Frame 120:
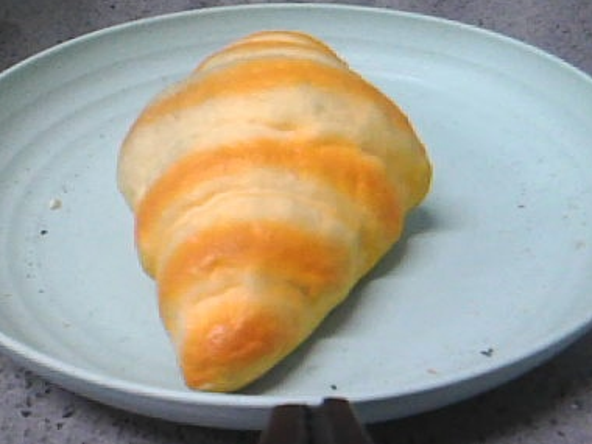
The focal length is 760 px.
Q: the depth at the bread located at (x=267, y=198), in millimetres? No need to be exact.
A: 179
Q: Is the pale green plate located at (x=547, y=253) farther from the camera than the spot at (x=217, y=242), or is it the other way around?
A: pale green plate located at (x=547, y=253)
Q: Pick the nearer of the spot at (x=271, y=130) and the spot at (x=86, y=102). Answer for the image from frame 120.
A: spot at (x=271, y=130)
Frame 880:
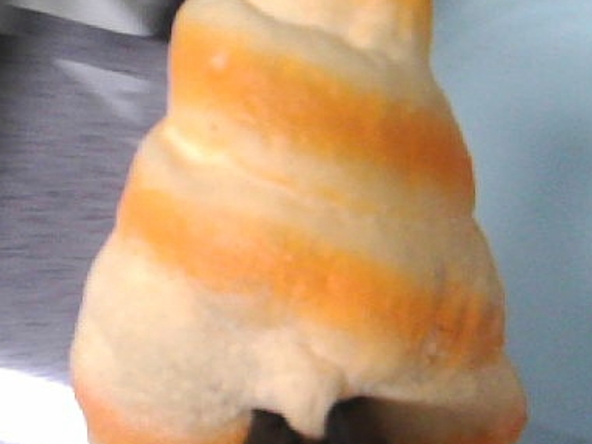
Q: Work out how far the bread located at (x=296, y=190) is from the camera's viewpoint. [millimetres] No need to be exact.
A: 105
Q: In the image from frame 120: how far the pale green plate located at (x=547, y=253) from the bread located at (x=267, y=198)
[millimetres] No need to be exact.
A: 86
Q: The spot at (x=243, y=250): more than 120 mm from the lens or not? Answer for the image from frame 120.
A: yes
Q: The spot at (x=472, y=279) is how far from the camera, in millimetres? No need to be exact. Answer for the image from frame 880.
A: 113
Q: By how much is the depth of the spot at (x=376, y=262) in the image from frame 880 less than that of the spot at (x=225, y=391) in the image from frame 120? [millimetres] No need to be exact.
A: 67
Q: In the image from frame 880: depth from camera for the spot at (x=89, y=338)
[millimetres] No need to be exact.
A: 113
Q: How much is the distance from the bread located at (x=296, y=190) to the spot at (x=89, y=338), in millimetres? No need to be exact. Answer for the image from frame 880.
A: 38
